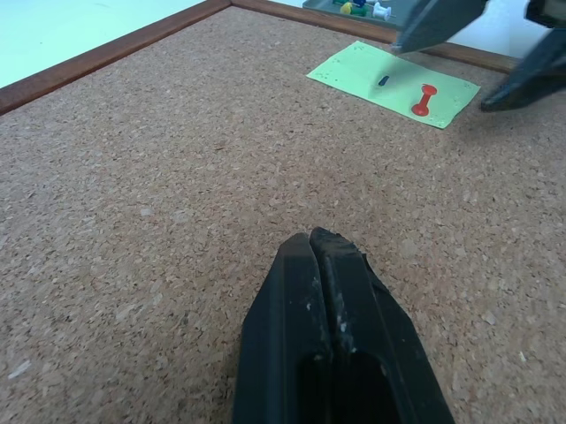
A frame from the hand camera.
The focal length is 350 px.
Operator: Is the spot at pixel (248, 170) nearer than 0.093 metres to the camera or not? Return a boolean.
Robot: False
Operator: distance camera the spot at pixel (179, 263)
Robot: About 103 millimetres
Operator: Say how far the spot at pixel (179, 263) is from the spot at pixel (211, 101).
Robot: About 90 millimetres
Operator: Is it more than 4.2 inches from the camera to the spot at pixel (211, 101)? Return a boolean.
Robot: True
